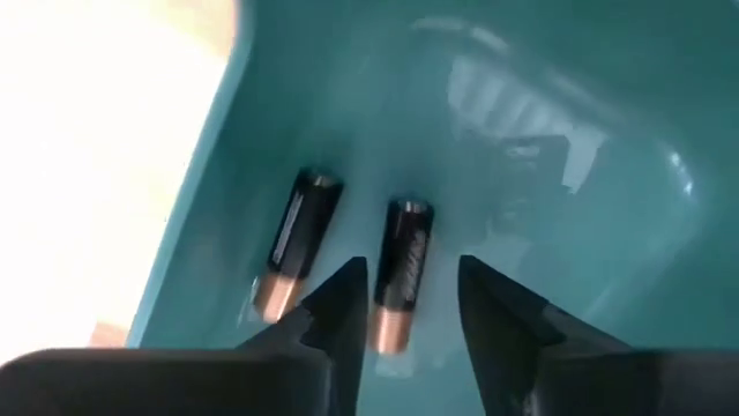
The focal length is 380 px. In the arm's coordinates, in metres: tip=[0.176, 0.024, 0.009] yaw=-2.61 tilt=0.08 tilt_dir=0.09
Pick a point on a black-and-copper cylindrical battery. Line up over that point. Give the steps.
Black-and-copper cylindrical battery: pixel (409, 221)
Where the gripper would land: (410, 273)
Offset right in the picture: about 0.000 m
Offset up in the picture: about 0.015 m
Picture right, in the arm's axes = (cos(yaw), sin(yaw)) = (cos(-2.61), sin(-2.61)) = (-0.862, -0.507)
Picture up, in the arm's axes = (-sin(yaw), cos(yaw)) = (0.507, -0.862)
Move = offset right * picture right + offset up * picture up = 0.000 * (-0.862, -0.507) + 0.015 * (0.507, -0.862) = (0.008, -0.013) m
Goal = tip + move = (0.176, 0.024) + (0.008, -0.013) = (0.184, 0.011) m
Distance to move = sqrt(0.008^2 + (-0.013)^2) = 0.015 m
Lined up before the move (within 0.02 m)? 0.015 < 0.02, so yes
